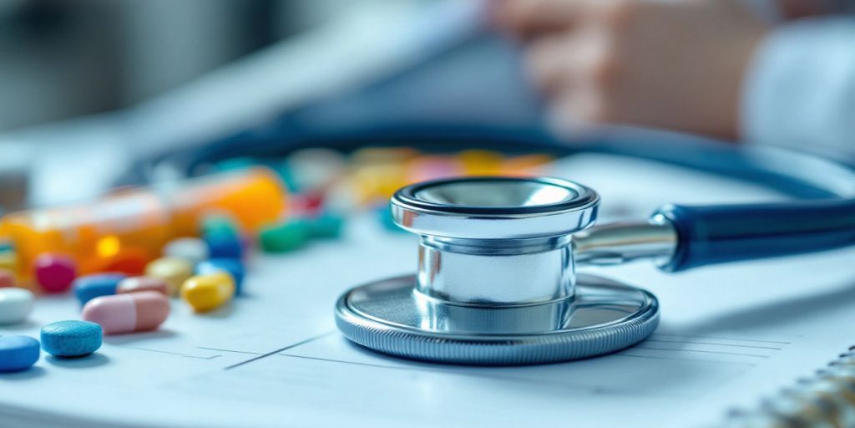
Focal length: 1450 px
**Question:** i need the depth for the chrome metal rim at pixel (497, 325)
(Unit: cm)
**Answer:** Its depth is about 20.7 centimeters.

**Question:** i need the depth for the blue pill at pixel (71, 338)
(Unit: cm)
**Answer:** Its depth is about 21.0 centimeters.

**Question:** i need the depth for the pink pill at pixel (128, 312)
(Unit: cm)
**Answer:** Its depth is about 22.5 centimeters.

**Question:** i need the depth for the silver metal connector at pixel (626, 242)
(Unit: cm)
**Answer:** Its depth is about 23.1 centimeters.

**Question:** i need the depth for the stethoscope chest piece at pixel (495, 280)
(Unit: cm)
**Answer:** Its depth is about 21.3 centimeters.

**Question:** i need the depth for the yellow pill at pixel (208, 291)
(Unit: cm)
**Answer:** Its depth is about 23.8 centimeters.

